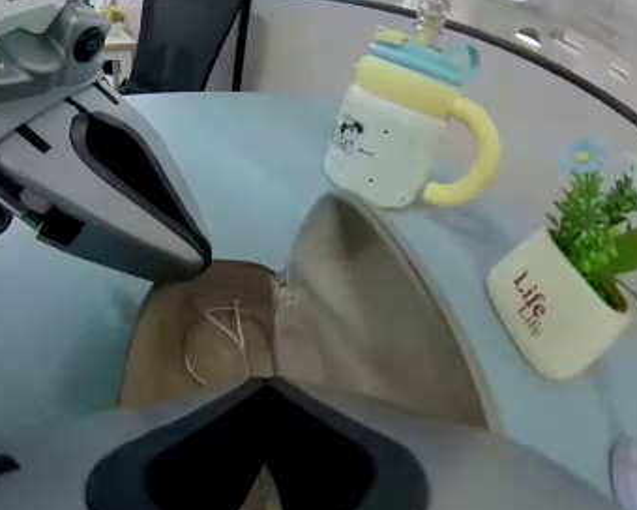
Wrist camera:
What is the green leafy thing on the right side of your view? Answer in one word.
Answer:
Plant
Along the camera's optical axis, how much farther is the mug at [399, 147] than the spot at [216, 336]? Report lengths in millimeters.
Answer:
116 mm
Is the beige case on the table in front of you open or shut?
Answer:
The beige case is open.
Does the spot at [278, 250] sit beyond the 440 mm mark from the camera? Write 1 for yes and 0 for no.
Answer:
0
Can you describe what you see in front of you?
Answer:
I see a pale blue tabletop with a beige case that has a thin cord inside, a white and yellow mug, and a green plant in a white pot. A gripper is reaching in from the left, and part of my own gripper shows at the bottom. There is a dark chair in the background.
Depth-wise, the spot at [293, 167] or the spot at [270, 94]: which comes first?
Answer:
the spot at [293, 167]
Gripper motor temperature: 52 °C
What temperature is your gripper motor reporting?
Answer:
My gripper motor is reporting 52 °C.
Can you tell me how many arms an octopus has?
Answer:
An octopus has eight arms.
